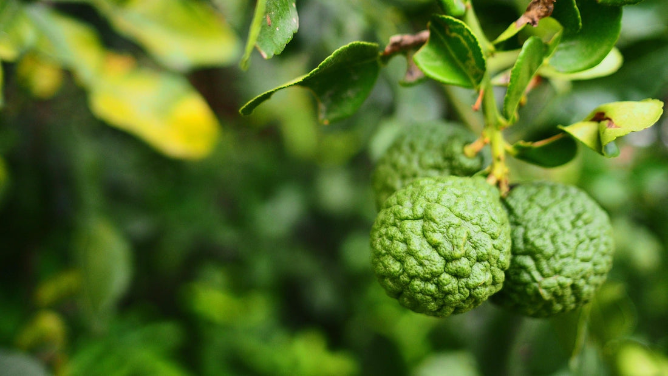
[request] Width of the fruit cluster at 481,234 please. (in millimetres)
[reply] 88 millimetres
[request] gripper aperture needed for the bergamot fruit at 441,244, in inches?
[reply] 2.0 inches
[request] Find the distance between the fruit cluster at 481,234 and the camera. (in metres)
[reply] 0.198 metres
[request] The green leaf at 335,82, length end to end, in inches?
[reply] 2.2 inches
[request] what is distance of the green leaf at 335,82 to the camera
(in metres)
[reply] 0.225 metres
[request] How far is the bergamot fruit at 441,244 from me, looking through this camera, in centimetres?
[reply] 19.6 centimetres
